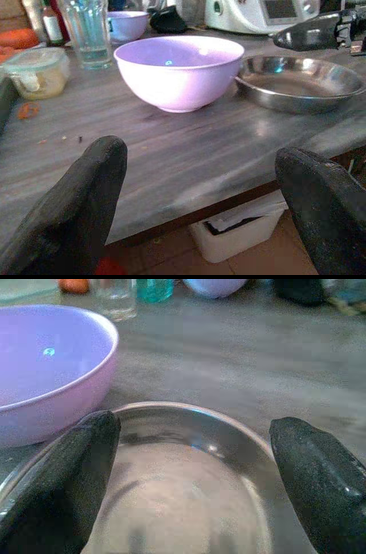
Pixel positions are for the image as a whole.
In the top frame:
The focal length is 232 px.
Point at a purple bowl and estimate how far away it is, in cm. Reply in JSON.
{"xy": [178, 69], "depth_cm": 19.6}
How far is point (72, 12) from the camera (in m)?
0.354
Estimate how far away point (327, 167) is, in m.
0.074
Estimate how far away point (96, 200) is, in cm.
6.8
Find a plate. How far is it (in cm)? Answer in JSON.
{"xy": [297, 83], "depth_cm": 30.9}
